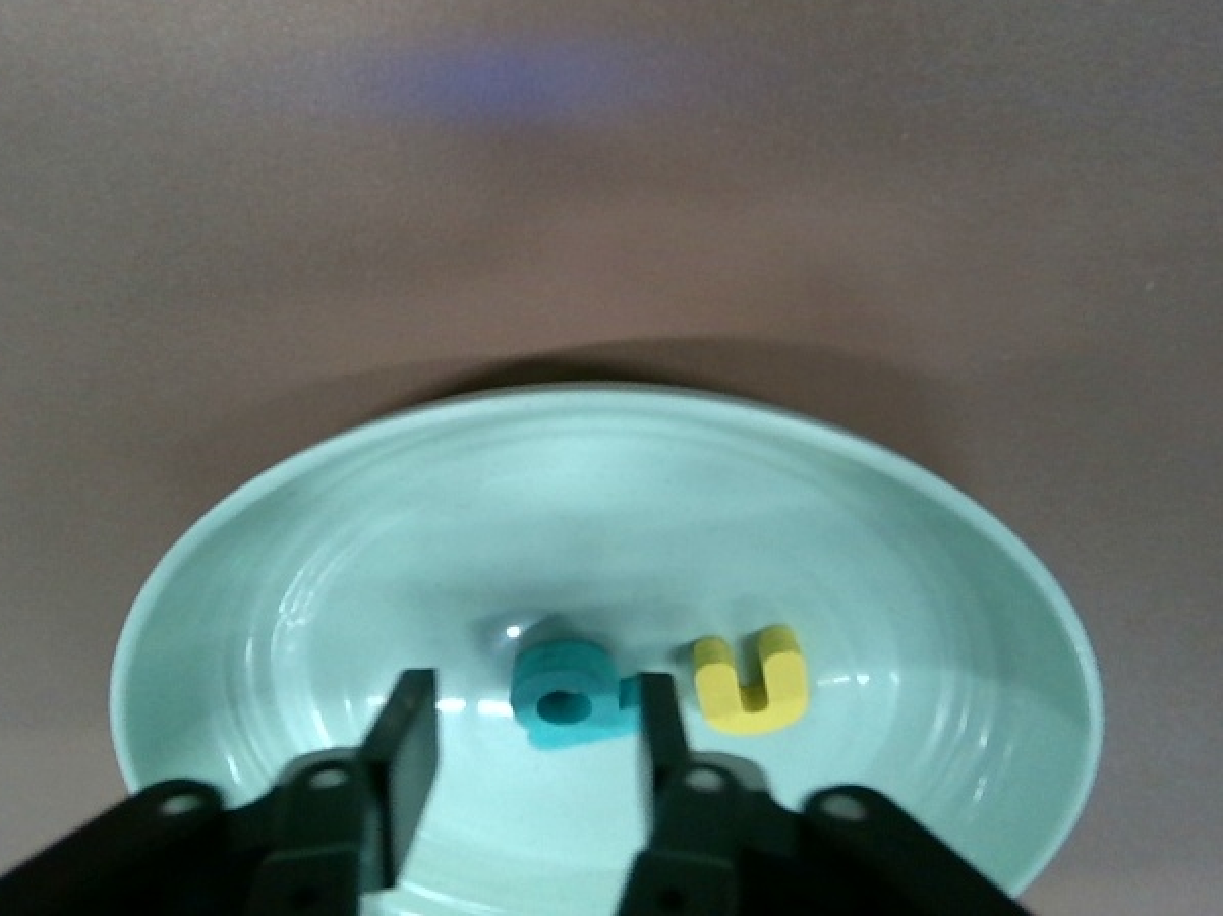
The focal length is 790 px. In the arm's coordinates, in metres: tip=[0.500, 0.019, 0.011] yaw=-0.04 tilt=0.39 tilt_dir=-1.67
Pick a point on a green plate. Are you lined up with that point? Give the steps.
Green plate: at (304, 550)
Going straight down, the gripper lands at: (542, 705)
Error right in the picture ≈ -0.045 m
Error up in the picture ≈ 0.038 m
Picture right, in the arm's axes = (cos(yaw), sin(yaw)) = (cos(-0.04), sin(-0.04)) = (0.999, -0.040)
Picture up, in the arm's axes = (-sin(yaw), cos(yaw)) = (0.040, 0.999)
Move = error right × picture right + error up × picture up = -0.045 × (0.999, -0.040) + 0.038 × (0.040, 0.999) = (-0.043, 0.040) m
New position = tip + move = (0.500, 0.019) + (-0.043, 0.040) = (0.457, 0.059) m
Distance to move = √((-0.043)² + 0.040²) = 0.059 m
Lined up (within 0.02 m)? 0.059 ≥ 0.02, so no
